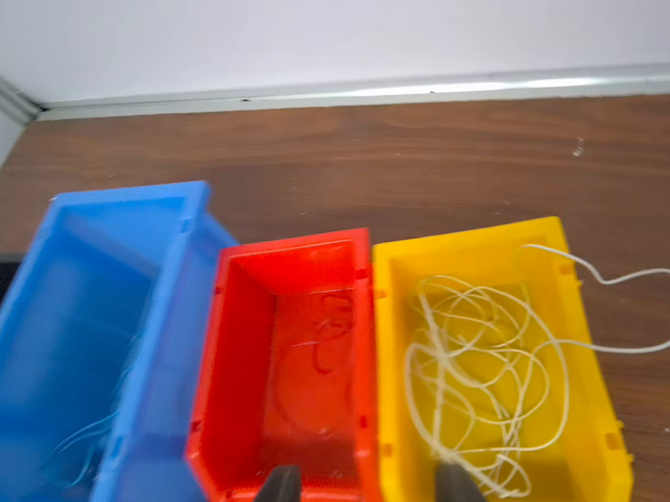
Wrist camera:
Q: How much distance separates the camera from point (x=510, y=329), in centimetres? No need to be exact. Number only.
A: 28
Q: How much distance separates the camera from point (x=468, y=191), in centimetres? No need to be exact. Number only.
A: 35
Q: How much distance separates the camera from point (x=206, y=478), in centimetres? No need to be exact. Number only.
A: 24
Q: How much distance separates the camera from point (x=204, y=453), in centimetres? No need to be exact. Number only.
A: 24
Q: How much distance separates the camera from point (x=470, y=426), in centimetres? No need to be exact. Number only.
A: 25
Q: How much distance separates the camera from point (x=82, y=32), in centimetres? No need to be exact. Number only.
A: 50
